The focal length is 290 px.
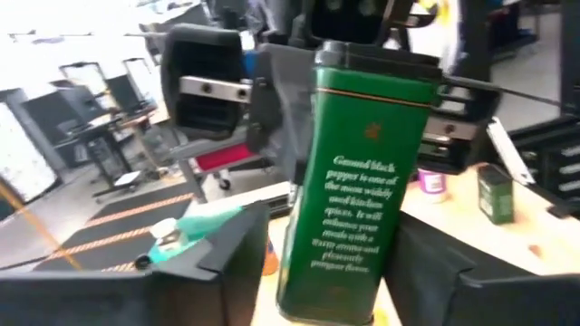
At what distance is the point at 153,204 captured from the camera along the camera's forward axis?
10.840ft

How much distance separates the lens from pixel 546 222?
17.26 inches

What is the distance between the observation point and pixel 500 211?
45.2 centimetres

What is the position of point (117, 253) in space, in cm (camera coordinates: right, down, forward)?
(-152.3, 76.0, 253.5)

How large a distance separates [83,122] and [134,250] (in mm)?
2079

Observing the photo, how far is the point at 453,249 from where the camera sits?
0.222 feet

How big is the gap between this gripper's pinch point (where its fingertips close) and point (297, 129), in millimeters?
35

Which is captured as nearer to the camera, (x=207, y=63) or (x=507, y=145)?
(x=207, y=63)

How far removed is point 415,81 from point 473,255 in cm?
4.3

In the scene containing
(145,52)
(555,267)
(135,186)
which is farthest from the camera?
(145,52)

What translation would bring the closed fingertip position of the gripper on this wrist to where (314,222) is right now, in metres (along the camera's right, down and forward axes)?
(-0.004, -0.003, -0.024)

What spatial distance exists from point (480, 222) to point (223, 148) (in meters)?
2.050

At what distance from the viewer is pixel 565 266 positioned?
0.369m

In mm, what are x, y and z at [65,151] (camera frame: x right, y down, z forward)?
(-4020, -252, 5153)

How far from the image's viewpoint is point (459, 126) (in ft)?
0.557

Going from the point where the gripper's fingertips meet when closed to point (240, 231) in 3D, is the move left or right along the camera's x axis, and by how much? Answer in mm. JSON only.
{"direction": "left", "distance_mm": 24}

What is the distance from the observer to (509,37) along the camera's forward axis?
12.044 ft

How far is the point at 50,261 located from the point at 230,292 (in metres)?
3.634

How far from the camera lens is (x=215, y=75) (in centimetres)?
17.0

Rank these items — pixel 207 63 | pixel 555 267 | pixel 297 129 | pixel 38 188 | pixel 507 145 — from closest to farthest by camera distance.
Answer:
pixel 297 129
pixel 207 63
pixel 555 267
pixel 507 145
pixel 38 188

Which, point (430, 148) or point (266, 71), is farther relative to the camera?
point (430, 148)

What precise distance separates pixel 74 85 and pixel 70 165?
230.4 cm

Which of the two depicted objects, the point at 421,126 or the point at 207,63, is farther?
the point at 207,63

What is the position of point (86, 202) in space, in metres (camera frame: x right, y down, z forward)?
(-2.908, 0.516, 4.110)

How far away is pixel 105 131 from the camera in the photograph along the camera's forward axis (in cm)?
373.1

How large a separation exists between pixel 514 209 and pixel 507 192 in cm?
3.5

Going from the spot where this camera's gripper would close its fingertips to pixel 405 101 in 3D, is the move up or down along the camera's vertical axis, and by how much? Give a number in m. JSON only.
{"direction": "up", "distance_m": 0.036}
